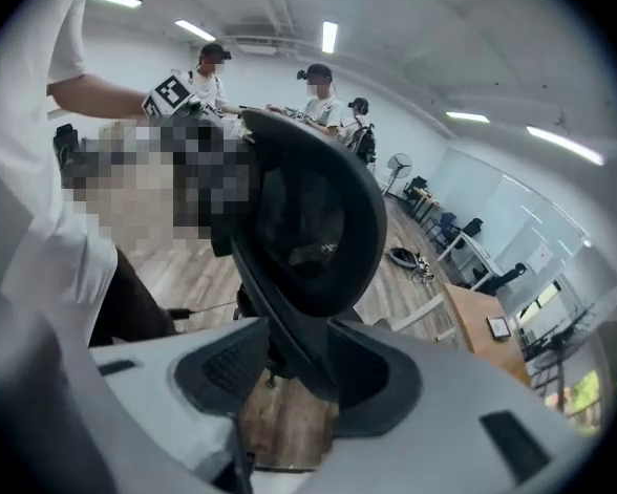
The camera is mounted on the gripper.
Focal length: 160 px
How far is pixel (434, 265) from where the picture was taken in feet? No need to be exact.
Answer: 8 feet or so.
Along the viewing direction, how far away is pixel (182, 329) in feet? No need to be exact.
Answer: 3 feet.
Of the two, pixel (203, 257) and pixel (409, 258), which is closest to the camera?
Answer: Pixel (203, 257).
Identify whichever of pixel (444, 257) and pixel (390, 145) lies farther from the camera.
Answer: Pixel (390, 145).
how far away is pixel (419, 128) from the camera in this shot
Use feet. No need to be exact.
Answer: Somewhere near 11 feet.
